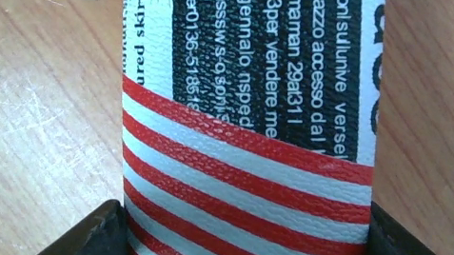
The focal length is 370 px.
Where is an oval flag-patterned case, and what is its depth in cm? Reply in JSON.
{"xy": [248, 51], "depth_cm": 7.0}
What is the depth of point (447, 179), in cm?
10.9
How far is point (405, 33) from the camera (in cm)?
10.5
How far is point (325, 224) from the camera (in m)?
0.071
